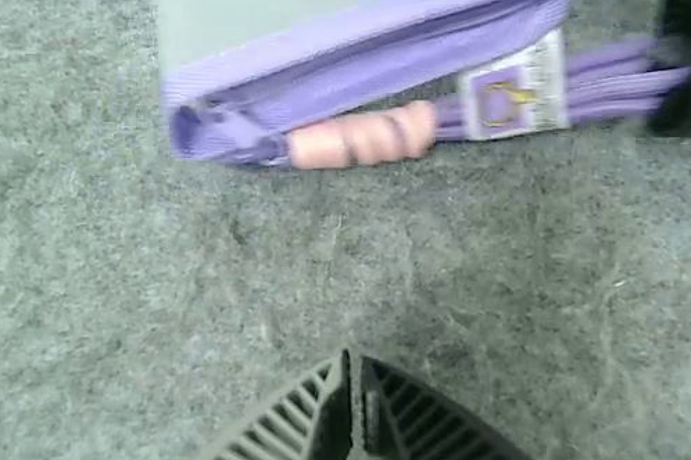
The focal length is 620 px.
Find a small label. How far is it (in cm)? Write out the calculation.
Position in the image: (511, 96)
Edges: (460, 94), (563, 78)
Span in pixels = sqrt((563 - 460)^2 + (94 - 78)^2) = 104 px
Actual span ≈ 2.9 cm
Depth = focal length * actual span / span in pixels = 620 * 2.9 / 104 = 17.3 cm
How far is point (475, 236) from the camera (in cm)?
18.3
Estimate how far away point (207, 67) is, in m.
0.157
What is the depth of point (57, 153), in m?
0.191
